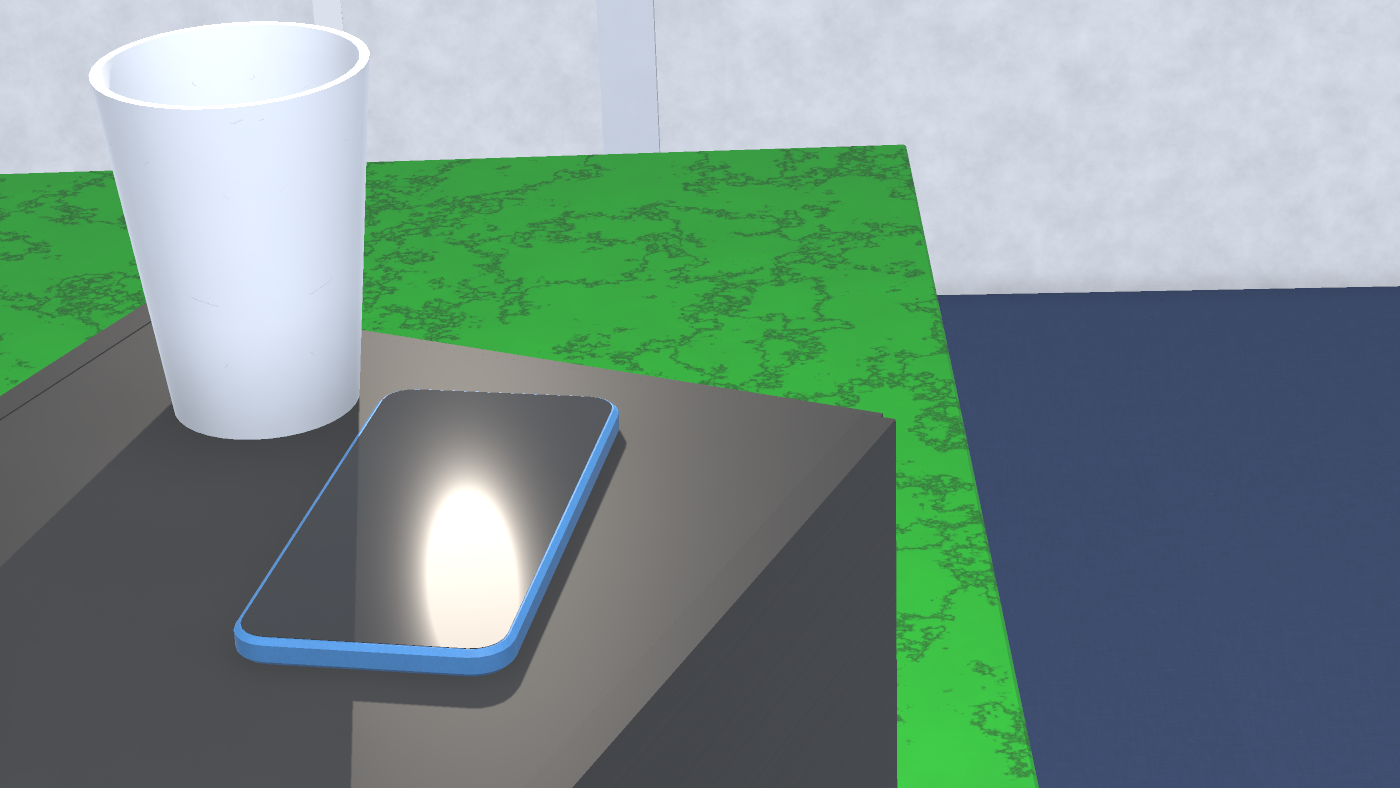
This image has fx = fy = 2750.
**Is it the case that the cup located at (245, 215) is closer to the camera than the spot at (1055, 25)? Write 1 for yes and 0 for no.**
1

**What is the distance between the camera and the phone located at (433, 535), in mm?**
774

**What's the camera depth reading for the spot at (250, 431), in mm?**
852

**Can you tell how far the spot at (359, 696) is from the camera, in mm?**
712

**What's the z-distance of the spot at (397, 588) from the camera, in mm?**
746

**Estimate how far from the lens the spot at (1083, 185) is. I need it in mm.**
4086

